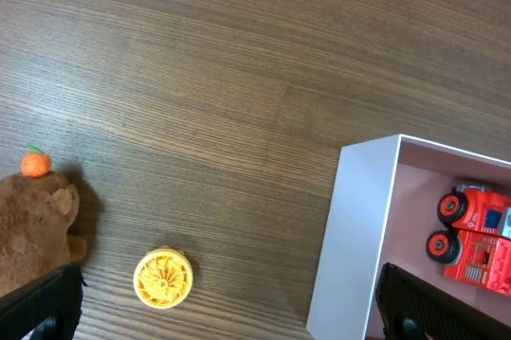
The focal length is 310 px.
Prompt: Starting at the middle of the photo, does the path to the yellow disc head towards or away from the right border?
Response: Away from.

Prompt: If this photo were mirrored top-to-bottom, would the yellow disc appear on the left or right of the brown plush?
Response: Right.

Prompt: If this photo were flipped top-to-bottom, on which side of centre would the brown plush be: left or right?
Response: Left.

